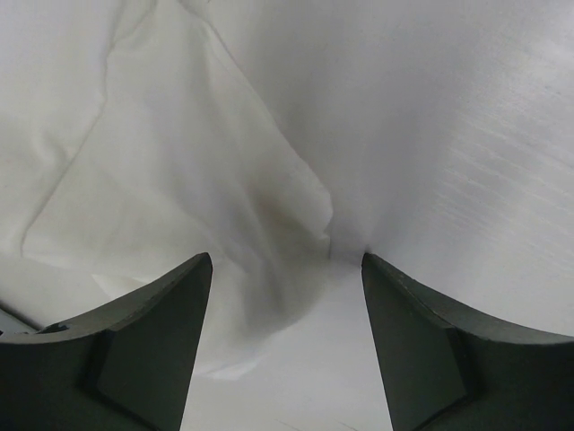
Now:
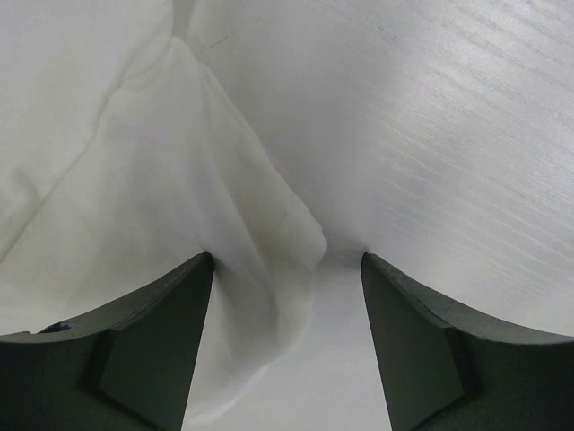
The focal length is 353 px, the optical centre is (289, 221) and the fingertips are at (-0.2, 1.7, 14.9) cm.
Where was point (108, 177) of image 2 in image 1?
[122, 140]
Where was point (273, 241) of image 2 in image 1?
[276, 206]
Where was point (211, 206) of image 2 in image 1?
[214, 170]
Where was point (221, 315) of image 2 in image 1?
[232, 279]
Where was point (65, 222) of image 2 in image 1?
[90, 181]
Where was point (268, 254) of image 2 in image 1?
[270, 220]
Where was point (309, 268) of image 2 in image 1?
[315, 233]
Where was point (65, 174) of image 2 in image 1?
[86, 136]
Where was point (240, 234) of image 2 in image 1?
[242, 200]
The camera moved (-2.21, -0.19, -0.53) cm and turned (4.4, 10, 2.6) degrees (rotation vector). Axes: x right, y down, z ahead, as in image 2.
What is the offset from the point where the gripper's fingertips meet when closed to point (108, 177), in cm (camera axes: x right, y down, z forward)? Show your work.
Match in image 1: (122, 140)
Lens distortion: small
Without the rotation = (122, 140) rotated by (-4.4, -10, -2.6) degrees = (39, 171)
Shift in x = 39 - 108 = -69 px
Pixels from centre = 39 - 289 = -250 px
Depth = (focal length × move right - pixels from centre × move ahead) / shift = (353 × (-2.21) - (-250) × (-0.53)) / (-69) = (-780.13 - 132.5) / (-69) = -912.63 / (-69) = 13.2 cm
Right of the camera = (x - centre x) × depth / focal length = (108 - 289) × 13.2 / 353 = -6.8 cm
Down from the camera = (y - centre y) × depth / focal length = (177 - 221) × 13.2 / 353 = -1.6 cm
Offset = (right, down, depth) - fingertips = (-6.8, -1.6, 13.2) - (-0.2, 1.7, 14.9) = (-6.6, -3.3, -1.7) cm
Between the fingers? no
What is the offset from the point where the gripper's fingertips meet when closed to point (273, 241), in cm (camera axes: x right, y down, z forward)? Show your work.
Match in image 1: (276, 206)
Lens distortion: small
Without the rotation = (276, 206) rotated by (-4.4, -10, -2.6) degrees = (213, 235)
Shift in x = 213 - 273 = -60 px
Pixels from centre = 213 - 289 = -76 px
Depth = (focal length × move right - pixels from centre × move ahead) / shift = (353 × (-2.21) - (-76) × (-0.53)) / (-60) = (-780.13 - 40.28) / (-60) = -820.41 / (-60) = 13.7 cm
Right of the camera = (x - centre x) × depth / focal length = (273 - 289) × 13.7 / 353 = -0.6 cm
Down from the camera = (y - centre y) × depth / focal length = (241 - 221) × 13.7 / 353 = 0.8 cm
Offset = (right, down, depth) - fingertips = (-0.6, 0.8, 13.7) - (-0.2, 1.7, 14.9) = (-0.4, -0.9, -1.2) cm
Between the fingers? maybe
